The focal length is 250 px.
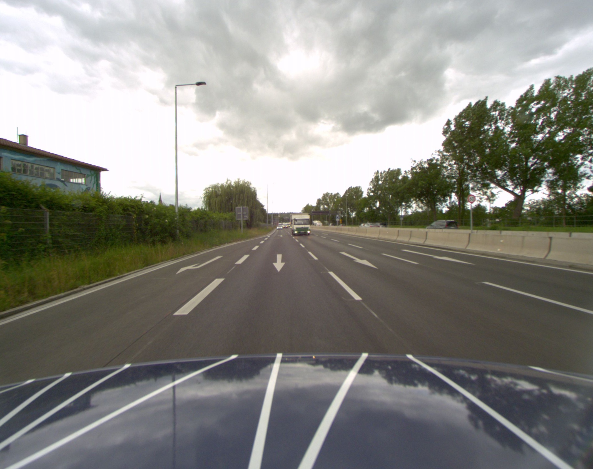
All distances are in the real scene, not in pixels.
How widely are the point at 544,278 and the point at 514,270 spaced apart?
3.85 feet

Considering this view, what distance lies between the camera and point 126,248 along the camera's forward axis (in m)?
10.9

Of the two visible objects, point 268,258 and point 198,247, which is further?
point 198,247

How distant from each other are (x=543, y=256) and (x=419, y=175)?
122 feet

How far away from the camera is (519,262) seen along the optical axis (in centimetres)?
925

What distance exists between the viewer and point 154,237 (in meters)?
14.8

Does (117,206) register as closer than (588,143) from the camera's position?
Yes

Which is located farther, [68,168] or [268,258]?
[68,168]

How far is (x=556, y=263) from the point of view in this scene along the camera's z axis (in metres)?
8.55

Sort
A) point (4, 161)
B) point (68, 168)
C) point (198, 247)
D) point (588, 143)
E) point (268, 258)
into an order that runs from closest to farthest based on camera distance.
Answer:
point (268, 258) → point (198, 247) → point (4, 161) → point (68, 168) → point (588, 143)

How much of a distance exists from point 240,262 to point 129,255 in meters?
4.57

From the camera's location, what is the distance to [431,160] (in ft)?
139

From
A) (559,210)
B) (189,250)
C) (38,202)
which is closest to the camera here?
(38,202)

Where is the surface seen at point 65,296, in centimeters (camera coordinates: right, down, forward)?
(-626, 168, 647)

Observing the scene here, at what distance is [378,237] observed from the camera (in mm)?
23115

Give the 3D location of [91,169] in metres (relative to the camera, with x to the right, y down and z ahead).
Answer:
(-24.10, -7.55, 27.85)

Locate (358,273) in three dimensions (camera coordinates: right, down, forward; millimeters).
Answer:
(2008, 1277, 8532)

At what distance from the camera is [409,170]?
48.3m

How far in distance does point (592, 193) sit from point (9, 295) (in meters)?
44.3

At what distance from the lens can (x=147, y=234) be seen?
517 inches

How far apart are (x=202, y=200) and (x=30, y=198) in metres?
44.6

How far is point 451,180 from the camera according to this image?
1546 inches

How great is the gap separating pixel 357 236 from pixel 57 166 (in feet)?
105
